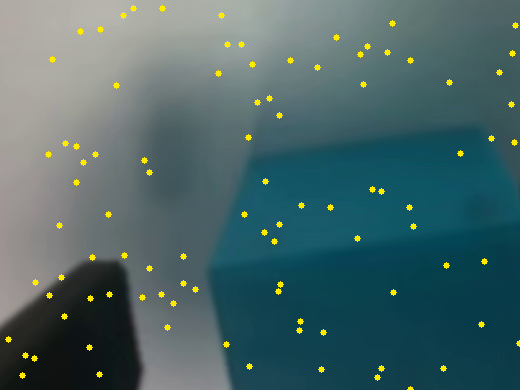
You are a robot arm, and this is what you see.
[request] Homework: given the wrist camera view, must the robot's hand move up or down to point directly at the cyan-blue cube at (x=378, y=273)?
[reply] up
